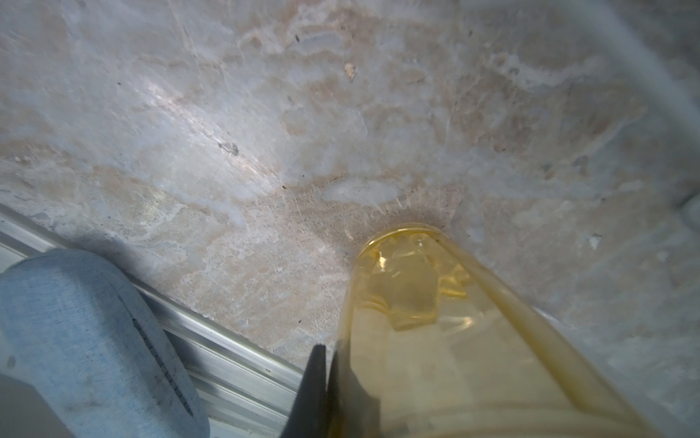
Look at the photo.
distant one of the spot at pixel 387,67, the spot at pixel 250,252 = The spot at pixel 250,252
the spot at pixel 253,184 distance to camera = 11.9 cm
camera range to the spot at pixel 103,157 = 11.3 cm
